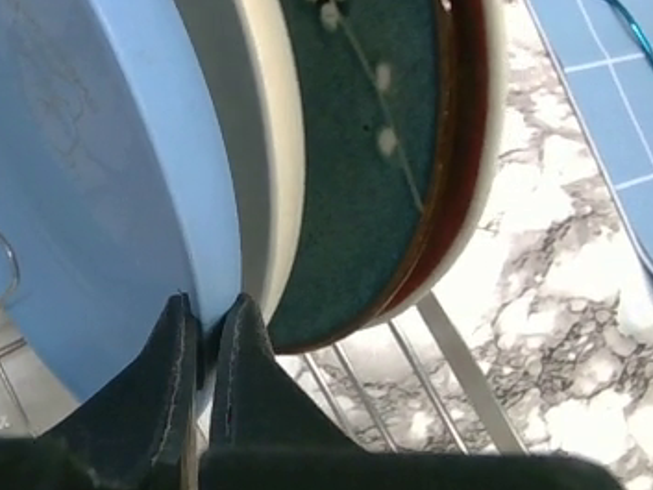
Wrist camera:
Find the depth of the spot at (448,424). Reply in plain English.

Around 14.7 inches.

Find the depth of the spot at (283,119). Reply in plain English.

Around 6.2 inches.

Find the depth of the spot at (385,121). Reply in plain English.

Around 7.6 inches.

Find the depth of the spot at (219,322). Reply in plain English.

Around 5.0 inches.

